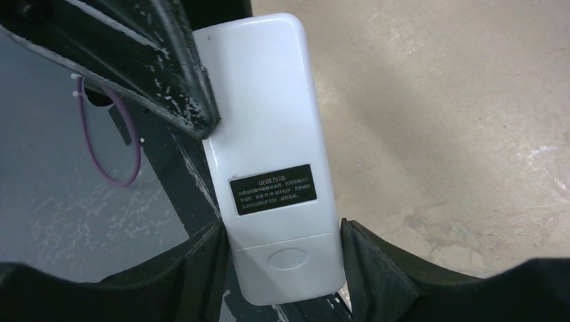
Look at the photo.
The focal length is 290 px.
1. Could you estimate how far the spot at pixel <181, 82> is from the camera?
Looks like 4.3 inches.
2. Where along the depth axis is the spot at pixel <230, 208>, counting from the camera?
Approximately 5.2 inches.
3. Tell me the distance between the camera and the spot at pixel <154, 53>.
Estimated at 4.1 inches.
